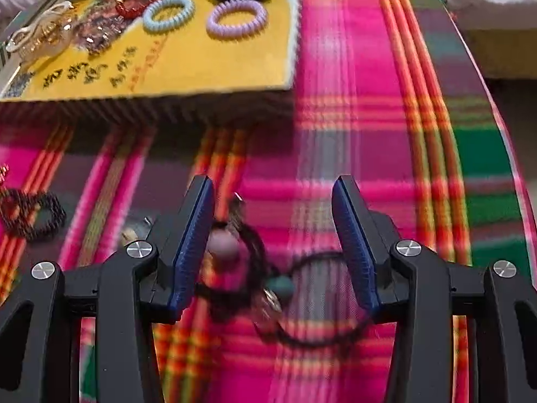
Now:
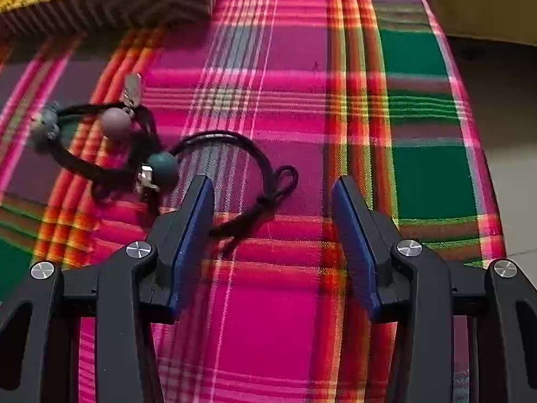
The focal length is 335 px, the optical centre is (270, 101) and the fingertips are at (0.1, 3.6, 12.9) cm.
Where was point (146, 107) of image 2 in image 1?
[250, 228]
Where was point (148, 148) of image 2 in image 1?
[260, 270]
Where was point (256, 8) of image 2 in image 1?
[337, 108]
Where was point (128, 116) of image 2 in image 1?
[234, 238]
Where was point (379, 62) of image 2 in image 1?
[457, 167]
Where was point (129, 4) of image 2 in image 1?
[209, 107]
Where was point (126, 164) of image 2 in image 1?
[241, 286]
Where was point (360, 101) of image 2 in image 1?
[443, 209]
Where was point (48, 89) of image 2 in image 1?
[127, 193]
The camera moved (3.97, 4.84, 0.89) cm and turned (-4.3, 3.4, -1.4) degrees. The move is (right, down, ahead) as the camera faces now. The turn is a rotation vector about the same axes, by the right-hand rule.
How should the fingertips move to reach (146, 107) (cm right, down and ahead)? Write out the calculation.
Same point in image 1: (250, 228)
Lens distortion: small
Corrected for the turn = (250, 228) rotated by (4.3, -3.4, 1.4) degrees = (228, 200)
Shift in y = 200 - 107 = 93 px
Pixels from centre = 200 - 101 = 99 px
Depth = (focal length × move down - pixels from centre × move ahead) / shift = (335 × 4.84 - 99 × 0.89) / 93 = (1621.4 - 88.11) / 93 = 1533.29 / 93 = 16.5 cm
Right of the camera ≈ -6.4 cm
Down from the camera ≈ 0.3 cm
From the fingertips = (right, down, depth) - fingertips = (-6.4, 0.3, 16.5) - (0.1, 3.6, 12.9) = (-6.5, -3.3, 3.6) cm
Would the fingertips close on that exact spot? no
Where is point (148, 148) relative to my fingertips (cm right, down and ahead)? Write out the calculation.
Same point in image 1: (260, 270)
Lens distortion: too large to triangulate
Depth ≈ 14.0 cm
Right of the camera ≈ -5.4 cm
Down from the camera ≈ 2.1 cm
From the fingertips = (right, down, depth) - fingertips = (-5.4, 2.1, 14.0) - (0.1, 3.6, 12.9) = (-5.5, -1.5, 1.1) cm
Would the fingertips close on that exact spot? no
